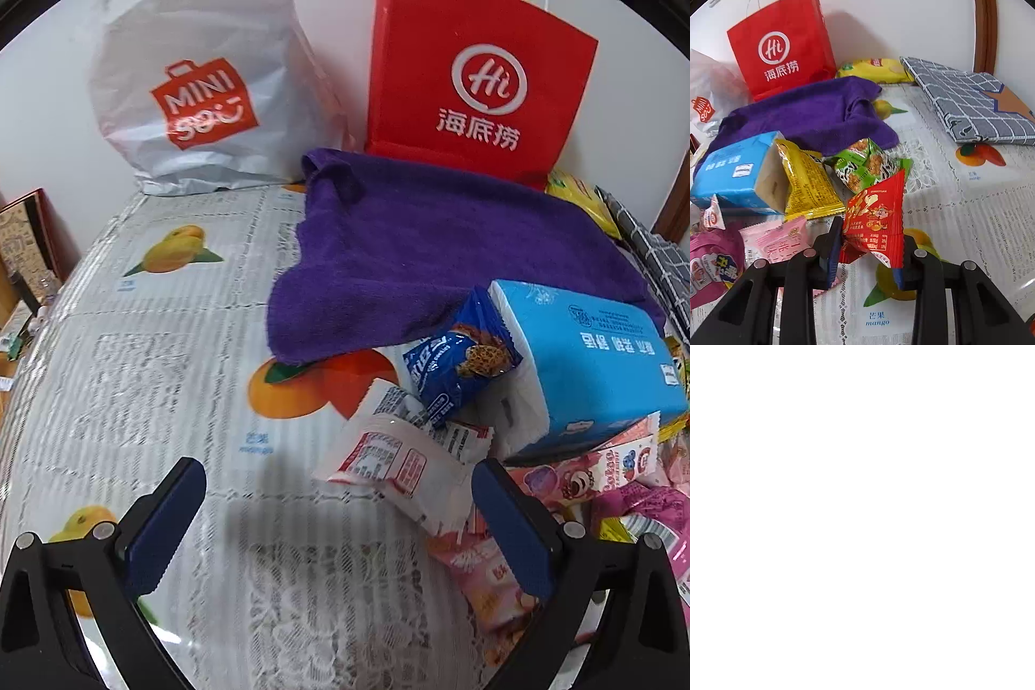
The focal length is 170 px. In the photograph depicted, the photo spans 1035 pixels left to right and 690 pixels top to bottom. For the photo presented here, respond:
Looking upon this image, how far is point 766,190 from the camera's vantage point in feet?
0.45

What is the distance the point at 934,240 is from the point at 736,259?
185mm

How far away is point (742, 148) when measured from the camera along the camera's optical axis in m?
0.15

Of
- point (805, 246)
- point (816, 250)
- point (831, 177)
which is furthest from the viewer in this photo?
point (831, 177)

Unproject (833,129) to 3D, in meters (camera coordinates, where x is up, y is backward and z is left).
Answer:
(0.051, -0.192, 0.034)

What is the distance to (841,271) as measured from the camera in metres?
0.12

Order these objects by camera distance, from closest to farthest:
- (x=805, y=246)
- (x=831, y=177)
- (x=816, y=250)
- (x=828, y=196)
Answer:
(x=816, y=250) → (x=805, y=246) → (x=828, y=196) → (x=831, y=177)

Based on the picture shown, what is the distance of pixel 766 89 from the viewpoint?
0.33 m

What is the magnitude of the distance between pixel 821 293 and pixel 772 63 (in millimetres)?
429

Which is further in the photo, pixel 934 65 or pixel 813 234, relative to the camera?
pixel 934 65

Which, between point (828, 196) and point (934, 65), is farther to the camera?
point (934, 65)

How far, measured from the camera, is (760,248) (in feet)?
0.38

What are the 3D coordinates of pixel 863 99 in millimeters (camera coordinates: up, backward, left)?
(104, -222, -1)

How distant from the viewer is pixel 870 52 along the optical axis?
0.38 meters

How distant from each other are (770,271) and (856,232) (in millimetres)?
51

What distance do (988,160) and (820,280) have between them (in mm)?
221

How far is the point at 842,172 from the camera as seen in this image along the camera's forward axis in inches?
6.00

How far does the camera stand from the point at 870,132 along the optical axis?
0.20m

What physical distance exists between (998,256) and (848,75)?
0.41 m

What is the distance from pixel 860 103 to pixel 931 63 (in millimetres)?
329

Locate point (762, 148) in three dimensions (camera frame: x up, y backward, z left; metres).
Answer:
(0.026, -0.150, 0.104)

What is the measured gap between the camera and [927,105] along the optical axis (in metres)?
0.27

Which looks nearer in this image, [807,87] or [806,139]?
[806,139]
